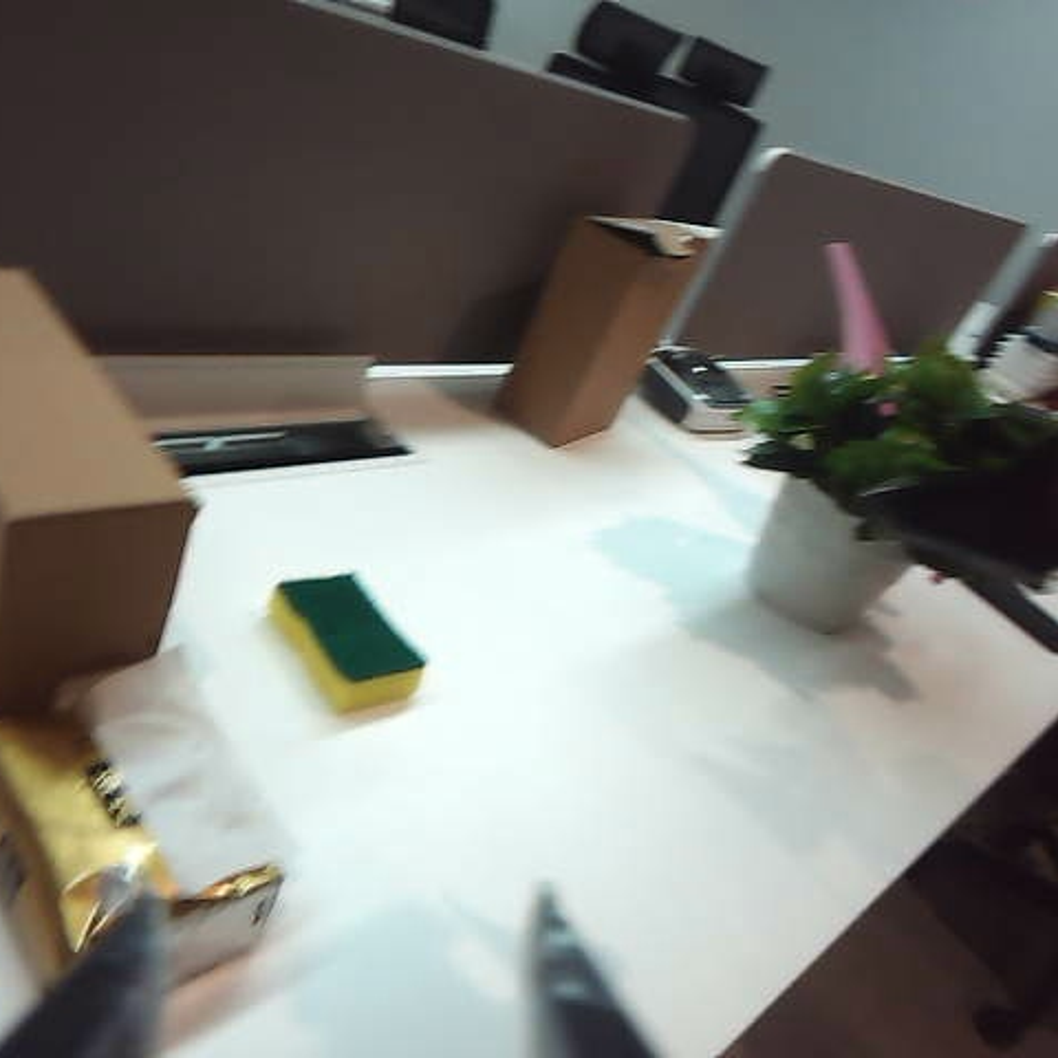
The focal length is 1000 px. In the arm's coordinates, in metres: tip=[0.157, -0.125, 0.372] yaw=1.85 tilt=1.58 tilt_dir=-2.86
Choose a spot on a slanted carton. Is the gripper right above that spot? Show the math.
Slanted carton: at (20, 516)
Spot straight below the gripper: below the picture
Gap right in the picture ≈ -0.131 m
Gap up in the picture ≈ 0.313 m
Picture right, in the arm's axes = (cos(yaw), sin(yaw)) = (cos(1.85), sin(1.85)) = (-0.276, 0.961)
Picture up, in the arm's axes = (-sin(yaw), cos(yaw)) = (-0.961, -0.276)
Move = gap right × picture right + gap up × picture up = -0.131 × (-0.276, 0.961) + 0.313 × (-0.961, -0.276) = (-0.265, -0.212) m
Target = tip + move = (0.157, -0.125) + (-0.265, -0.212) = (-0.108, -0.337) m
Length of the move = √((-0.265)² + (-0.212)²) = 0.339 m
Lined up (within 0.02 m)? 0.339 ≥ 0.02, so no
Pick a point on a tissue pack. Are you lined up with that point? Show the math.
Tissue pack: at (69, 849)
Spot straight below the gripper: below the picture
Gap right in the picture ≈ -0.076 m
Gap up in the picture ≈ 0.254 m
Picture right, in the arm's axes = (cos(yaw), sin(yaw)) = (cos(1.85), sin(1.85)) = (-0.276, 0.961)
Picture up, in the arm's axes = (-sin(yaw), cos(yaw)) = (-0.961, -0.276)
Move = gap right × picture right + gap up × picture up = -0.076 × (-0.276, 0.961) + 0.254 × (-0.961, -0.276) = (-0.223, -0.143) m
Target = tip + move = (0.157, -0.125) + (-0.223, -0.143) = (-0.066, -0.268) m
Length of the move = √((-0.223)² + (-0.143)²) = 0.265 m
Lined up (within 0.02 m)? 0.265 ≥ 0.02, so no
